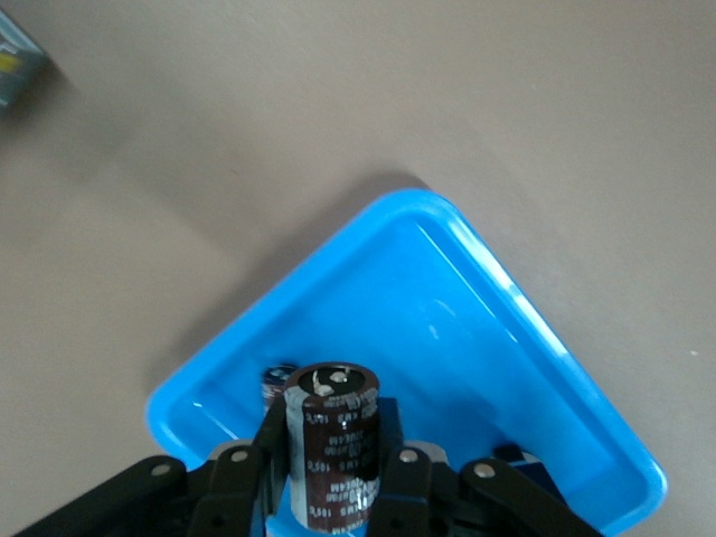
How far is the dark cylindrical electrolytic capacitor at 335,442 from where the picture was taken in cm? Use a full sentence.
The dark cylindrical electrolytic capacitor at 335,442 has a depth from the camera of 12.6 cm.
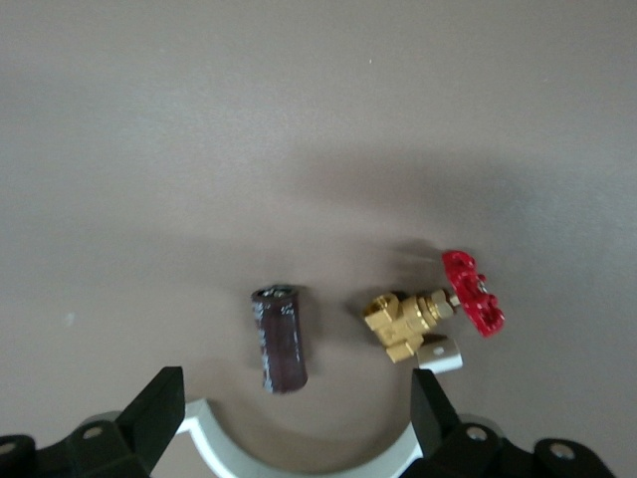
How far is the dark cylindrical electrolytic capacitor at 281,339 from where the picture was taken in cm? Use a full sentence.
The dark cylindrical electrolytic capacitor at 281,339 has a depth from the camera of 22.9 cm.
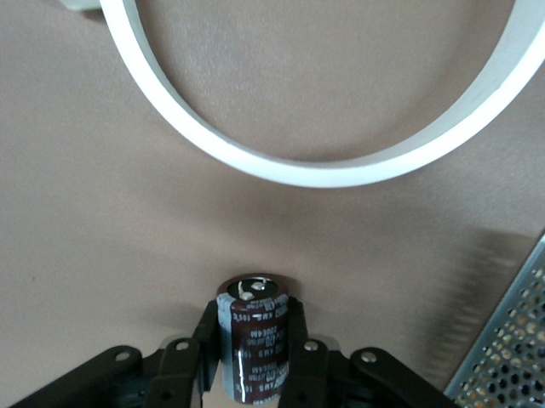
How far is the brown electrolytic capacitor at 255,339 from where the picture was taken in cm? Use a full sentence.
The brown electrolytic capacitor at 255,339 has a depth from the camera of 13.0 cm.
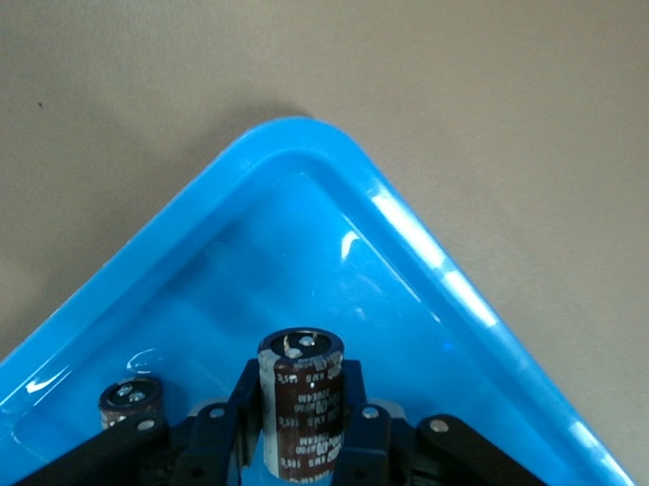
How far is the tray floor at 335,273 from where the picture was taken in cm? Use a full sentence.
The tray floor at 335,273 has a depth from the camera of 20.7 cm.
